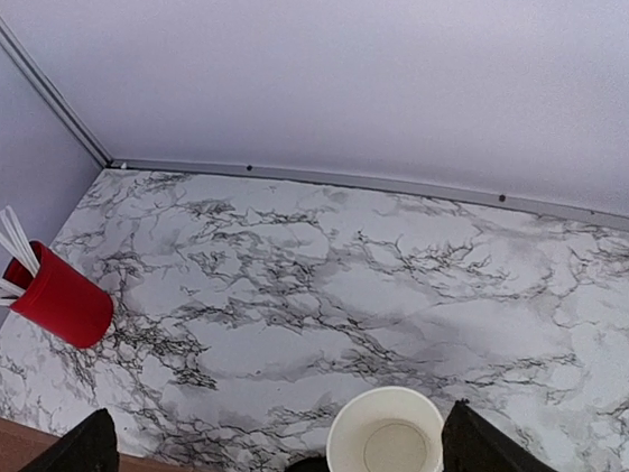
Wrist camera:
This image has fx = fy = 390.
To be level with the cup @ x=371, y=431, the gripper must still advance 5 in.
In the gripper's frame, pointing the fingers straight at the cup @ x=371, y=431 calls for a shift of 3 in right and 7 in down.
